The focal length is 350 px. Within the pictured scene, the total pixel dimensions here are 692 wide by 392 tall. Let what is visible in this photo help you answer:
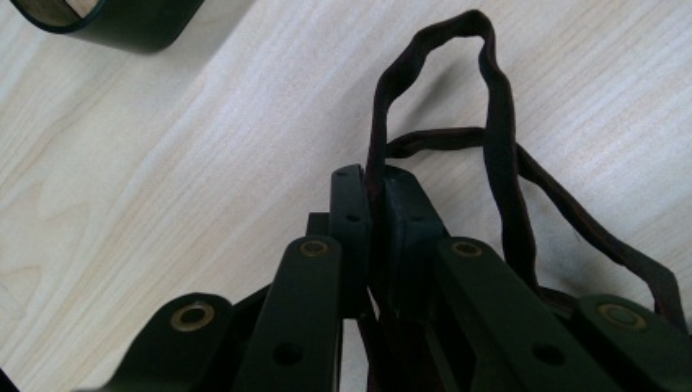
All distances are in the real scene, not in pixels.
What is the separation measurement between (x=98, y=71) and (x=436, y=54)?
0.121 m

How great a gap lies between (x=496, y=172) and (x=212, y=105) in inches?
3.67

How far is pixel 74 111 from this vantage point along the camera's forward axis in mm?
134

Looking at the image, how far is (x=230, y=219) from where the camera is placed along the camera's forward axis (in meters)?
0.126

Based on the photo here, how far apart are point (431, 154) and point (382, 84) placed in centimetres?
2.8

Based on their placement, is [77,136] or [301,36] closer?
[301,36]

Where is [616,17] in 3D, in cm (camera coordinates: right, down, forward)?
(7.3, -4.8, 9.3)

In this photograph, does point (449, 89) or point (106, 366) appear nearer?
point (449, 89)

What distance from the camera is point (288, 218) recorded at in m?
0.121

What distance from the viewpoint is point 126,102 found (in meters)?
0.129

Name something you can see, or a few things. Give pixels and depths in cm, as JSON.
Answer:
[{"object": "thin dark strap", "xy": [498, 154], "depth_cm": 9.1}]

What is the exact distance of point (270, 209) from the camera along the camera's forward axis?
0.122 m

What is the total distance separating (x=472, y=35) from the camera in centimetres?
9.8

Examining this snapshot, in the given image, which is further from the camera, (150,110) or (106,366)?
(106,366)

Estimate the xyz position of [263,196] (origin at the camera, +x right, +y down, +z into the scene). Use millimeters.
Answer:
(-28, 1, 122)

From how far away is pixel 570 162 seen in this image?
0.331 feet

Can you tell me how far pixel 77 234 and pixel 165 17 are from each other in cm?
9.5

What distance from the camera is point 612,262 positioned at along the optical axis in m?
0.102
